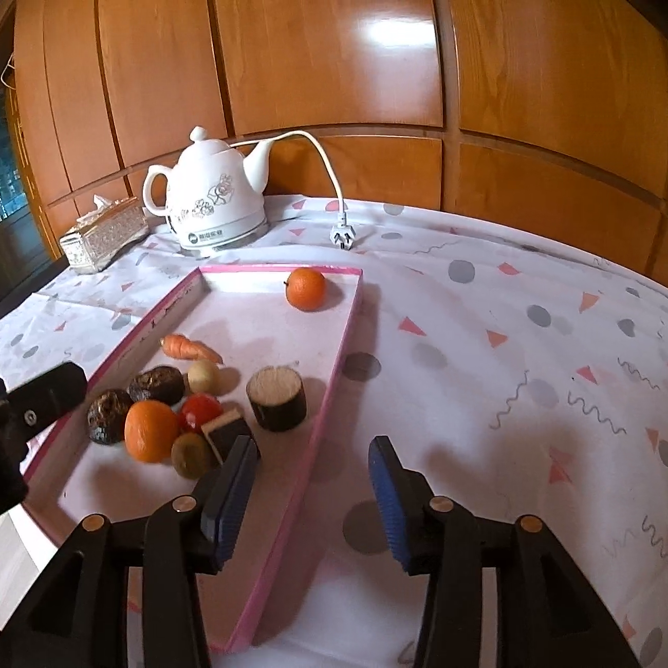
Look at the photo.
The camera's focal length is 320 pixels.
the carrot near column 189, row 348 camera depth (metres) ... 0.245
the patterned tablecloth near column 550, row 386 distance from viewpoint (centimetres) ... 20.5
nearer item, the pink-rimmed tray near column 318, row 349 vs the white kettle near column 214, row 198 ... pink-rimmed tray
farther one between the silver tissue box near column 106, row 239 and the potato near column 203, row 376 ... silver tissue box
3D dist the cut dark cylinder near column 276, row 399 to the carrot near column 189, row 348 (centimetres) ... 10.8
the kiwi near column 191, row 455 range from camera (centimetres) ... 16.2
